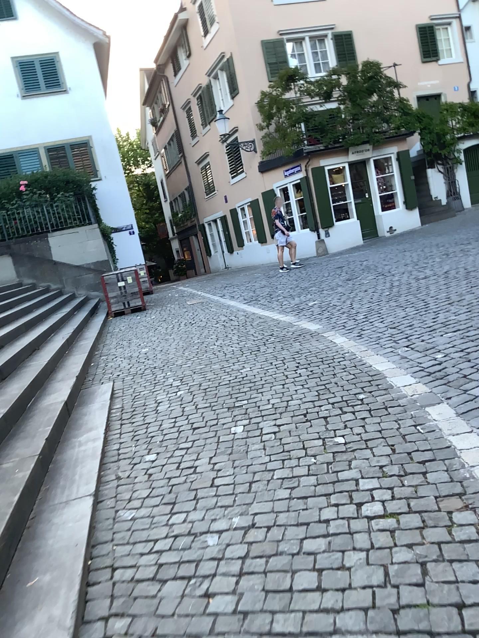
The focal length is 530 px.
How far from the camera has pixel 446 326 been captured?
4.82 m

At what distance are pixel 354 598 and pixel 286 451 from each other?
49.5 inches

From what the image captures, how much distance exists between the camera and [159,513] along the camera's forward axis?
258cm

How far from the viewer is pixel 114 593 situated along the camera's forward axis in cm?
205

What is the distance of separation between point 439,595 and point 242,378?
300cm

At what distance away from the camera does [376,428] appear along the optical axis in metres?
3.08

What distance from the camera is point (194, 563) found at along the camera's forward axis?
7.01 ft

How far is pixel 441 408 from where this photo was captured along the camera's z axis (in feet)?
10.4

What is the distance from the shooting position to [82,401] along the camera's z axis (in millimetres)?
4691

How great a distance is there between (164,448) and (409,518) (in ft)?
5.59

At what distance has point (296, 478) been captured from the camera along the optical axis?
8.75 ft

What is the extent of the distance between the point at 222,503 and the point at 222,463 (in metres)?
0.46

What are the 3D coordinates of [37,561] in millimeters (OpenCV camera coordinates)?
(-864, 1071, 2279)

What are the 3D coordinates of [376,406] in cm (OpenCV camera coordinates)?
(89, 61, 342)

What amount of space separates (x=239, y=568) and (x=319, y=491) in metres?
0.61

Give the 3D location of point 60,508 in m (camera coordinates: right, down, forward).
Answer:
(-0.92, 1.02, 2.74)

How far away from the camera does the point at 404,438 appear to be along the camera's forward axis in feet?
9.45
